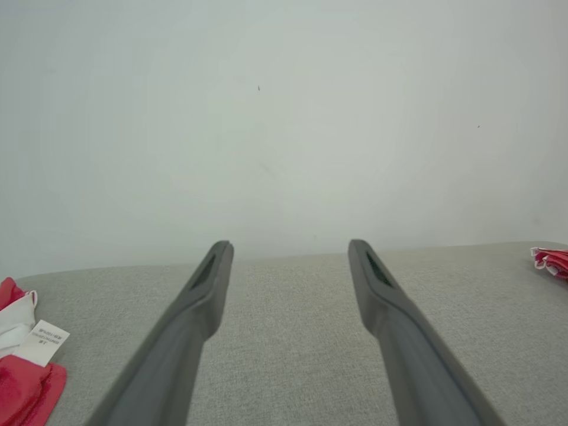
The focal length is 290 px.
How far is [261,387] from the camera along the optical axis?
0.752ft

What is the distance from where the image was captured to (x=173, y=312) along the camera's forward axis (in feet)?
0.245

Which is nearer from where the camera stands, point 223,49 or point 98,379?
point 98,379

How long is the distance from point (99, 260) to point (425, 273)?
635 millimetres

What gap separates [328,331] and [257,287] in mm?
106

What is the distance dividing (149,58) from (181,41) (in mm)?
66

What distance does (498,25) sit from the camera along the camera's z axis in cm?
64.5

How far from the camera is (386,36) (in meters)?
0.597

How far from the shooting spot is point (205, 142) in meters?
0.591

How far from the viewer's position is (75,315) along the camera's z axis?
0.976ft

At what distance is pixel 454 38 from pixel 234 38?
48.8 cm

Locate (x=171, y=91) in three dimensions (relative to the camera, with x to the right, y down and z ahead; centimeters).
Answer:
(-21.3, -22.9, 54.1)

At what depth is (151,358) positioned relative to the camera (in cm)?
6.3

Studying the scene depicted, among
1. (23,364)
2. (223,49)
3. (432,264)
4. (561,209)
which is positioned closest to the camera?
(23,364)

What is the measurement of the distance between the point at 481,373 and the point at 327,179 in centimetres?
49.1

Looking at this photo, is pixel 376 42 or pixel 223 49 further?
pixel 376 42

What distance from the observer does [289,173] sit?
2.158ft

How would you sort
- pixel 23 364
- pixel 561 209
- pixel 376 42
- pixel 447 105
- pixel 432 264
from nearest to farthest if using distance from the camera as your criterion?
1. pixel 23 364
2. pixel 432 264
3. pixel 376 42
4. pixel 447 105
5. pixel 561 209

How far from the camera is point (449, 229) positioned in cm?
84.0

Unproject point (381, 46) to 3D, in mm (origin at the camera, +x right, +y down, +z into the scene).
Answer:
(203, -350, 602)

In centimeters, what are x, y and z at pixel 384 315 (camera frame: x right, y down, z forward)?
(2.5, 2.6, 7.4)

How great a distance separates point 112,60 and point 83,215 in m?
0.308
